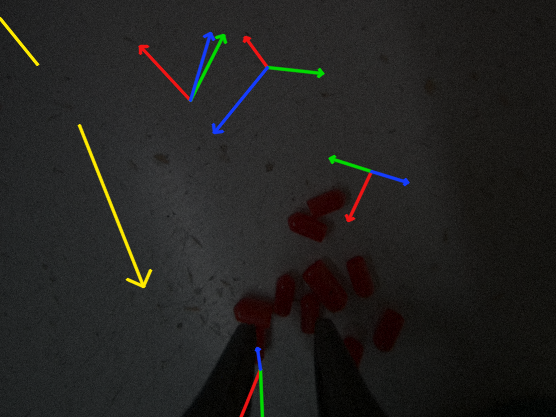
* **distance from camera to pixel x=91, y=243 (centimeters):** 12.4
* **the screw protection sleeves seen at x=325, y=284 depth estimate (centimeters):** 11.1
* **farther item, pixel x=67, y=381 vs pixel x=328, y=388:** pixel x=67, y=381
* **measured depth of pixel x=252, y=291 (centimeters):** 12.2
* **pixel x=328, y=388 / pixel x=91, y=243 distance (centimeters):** 13.0
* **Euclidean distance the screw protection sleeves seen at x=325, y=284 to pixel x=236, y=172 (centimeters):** 6.6
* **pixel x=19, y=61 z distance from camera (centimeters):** 11.5
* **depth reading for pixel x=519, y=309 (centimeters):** 11.6
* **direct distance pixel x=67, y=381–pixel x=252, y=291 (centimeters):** 12.1
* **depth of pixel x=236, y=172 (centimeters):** 11.5
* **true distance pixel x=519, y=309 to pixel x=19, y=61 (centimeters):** 27.2
